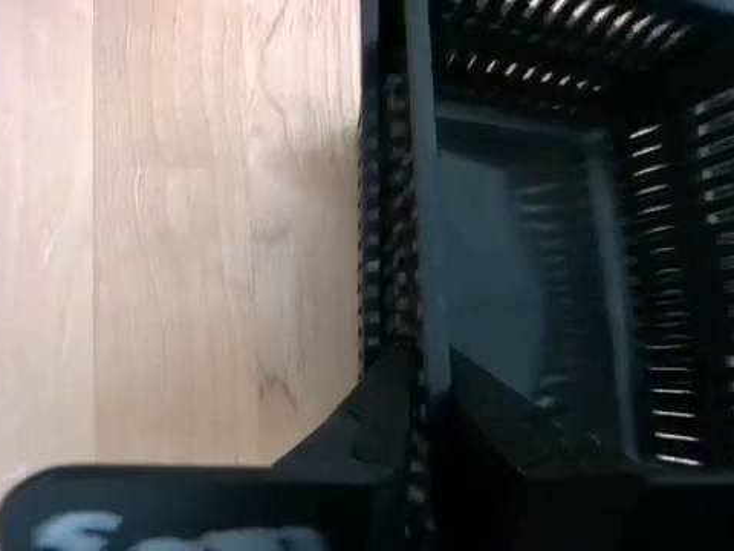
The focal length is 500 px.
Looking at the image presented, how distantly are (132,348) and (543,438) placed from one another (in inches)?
4.86

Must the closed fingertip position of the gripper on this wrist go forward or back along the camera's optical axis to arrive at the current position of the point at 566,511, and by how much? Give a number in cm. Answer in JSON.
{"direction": "back", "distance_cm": 6.1}

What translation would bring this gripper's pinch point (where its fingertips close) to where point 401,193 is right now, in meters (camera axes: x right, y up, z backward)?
(-0.004, 0.037, 0.000)

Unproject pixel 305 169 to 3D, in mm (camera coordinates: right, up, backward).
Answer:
(-21, 36, -170)

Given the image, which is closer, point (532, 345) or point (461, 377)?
point (461, 377)

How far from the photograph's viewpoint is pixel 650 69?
16.4 centimetres

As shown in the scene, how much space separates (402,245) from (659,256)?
0.371 ft

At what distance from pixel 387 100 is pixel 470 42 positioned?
48 mm

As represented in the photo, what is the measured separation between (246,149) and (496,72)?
0.09 metres

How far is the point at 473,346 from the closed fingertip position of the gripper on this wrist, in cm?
5.6

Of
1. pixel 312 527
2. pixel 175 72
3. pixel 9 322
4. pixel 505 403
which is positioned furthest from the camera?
pixel 175 72

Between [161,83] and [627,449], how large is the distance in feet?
0.65

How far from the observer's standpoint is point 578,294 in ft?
0.57

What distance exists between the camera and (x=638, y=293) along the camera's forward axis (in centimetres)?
17.5

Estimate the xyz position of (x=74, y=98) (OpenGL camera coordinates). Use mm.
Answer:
(-90, 54, -152)

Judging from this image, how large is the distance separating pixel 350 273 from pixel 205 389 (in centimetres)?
5.9

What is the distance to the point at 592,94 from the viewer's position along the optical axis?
6.81 inches

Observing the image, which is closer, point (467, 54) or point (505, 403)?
point (505, 403)

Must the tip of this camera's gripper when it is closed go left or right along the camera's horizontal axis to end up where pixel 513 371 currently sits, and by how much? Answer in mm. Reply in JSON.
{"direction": "right", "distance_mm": 37}

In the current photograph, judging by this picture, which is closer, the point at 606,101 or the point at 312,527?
the point at 312,527

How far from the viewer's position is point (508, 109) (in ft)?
0.57

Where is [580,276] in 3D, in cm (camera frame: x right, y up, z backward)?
(7.6, 0.0, -17.5)

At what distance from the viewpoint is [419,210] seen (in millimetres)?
97

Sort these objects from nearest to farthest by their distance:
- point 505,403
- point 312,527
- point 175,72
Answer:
point 312,527
point 505,403
point 175,72

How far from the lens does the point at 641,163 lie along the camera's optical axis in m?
0.18

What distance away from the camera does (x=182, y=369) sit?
149 mm

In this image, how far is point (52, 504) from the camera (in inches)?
1.40
